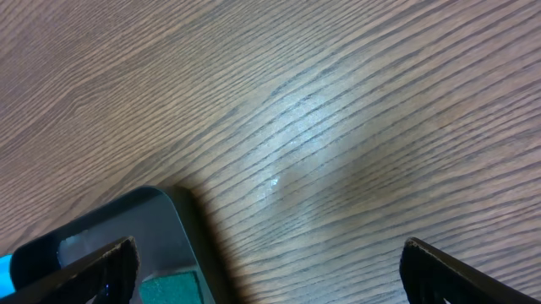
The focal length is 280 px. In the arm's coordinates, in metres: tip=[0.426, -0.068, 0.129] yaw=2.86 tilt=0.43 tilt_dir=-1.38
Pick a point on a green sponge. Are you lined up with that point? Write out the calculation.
Green sponge: pixel (173, 288)
Spot straight below the gripper: (302, 186)
Gap right in the image ~ -0.113 m
Gap up in the image ~ -0.095 m
Image right, in the arm's axes = (cos(yaw), sin(yaw)) = (cos(2.86), sin(2.86)) = (-0.961, 0.278)
Image up, in the arm's axes = (-sin(yaw), cos(yaw)) = (-0.278, -0.961)
Move = gap right * image right + gap up * image up = -0.113 * (-0.961, 0.278) + (-0.095) * (-0.278, -0.961) = (0.135, 0.060) m
Target = tip + move = (0.426, -0.068) + (0.135, 0.060) = (0.561, -0.008) m
Distance to move = sqrt(0.135**2 + 0.060**2) = 0.148 m
Lined up (within 0.02 m)? 0.148 >= 0.02, so no
